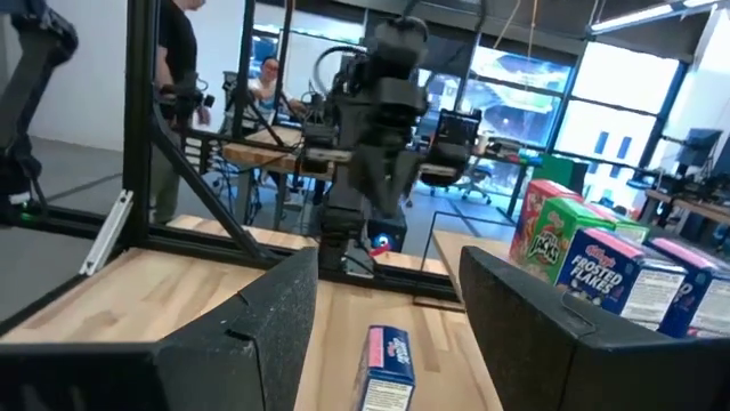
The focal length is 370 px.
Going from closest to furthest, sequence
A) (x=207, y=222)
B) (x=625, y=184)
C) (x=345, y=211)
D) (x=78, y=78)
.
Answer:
(x=345, y=211), (x=207, y=222), (x=78, y=78), (x=625, y=184)

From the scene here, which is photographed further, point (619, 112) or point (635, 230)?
point (619, 112)

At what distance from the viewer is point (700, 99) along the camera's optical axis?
13.108ft

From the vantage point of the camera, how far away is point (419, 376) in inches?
19.52

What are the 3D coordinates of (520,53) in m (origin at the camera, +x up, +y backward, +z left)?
(1.722, -4.270, -1.834)

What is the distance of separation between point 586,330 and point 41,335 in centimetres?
58.3

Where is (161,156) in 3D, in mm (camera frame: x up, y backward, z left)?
(82, -676, 370)

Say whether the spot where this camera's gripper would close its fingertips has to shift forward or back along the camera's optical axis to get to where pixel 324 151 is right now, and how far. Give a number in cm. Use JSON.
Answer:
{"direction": "forward", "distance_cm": 29.2}

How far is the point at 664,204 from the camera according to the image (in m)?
3.381

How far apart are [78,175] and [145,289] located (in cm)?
314.9

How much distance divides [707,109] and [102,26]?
6.166m

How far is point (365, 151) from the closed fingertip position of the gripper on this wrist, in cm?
28.6

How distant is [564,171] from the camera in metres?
4.180

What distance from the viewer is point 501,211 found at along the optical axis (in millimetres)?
4287

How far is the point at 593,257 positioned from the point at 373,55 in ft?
0.978

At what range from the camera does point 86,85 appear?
11.512 feet

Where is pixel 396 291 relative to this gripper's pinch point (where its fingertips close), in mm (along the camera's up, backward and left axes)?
(-152, -595, -53)

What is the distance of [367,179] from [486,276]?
30.6 centimetres

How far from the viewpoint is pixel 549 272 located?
410mm

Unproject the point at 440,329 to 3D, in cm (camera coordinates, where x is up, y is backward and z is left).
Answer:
(-21.2, -61.2, -12.9)

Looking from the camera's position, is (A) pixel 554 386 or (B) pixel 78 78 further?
(B) pixel 78 78

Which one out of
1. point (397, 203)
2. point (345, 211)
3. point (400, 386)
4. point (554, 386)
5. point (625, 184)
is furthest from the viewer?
point (625, 184)

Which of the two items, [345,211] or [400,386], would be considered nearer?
[400,386]

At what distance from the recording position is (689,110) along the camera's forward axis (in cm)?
407.7

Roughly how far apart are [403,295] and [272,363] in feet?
2.159

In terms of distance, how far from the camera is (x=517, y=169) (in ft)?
13.806

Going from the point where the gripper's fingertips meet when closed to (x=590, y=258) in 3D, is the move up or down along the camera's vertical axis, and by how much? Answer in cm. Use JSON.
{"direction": "down", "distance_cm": 3.1}
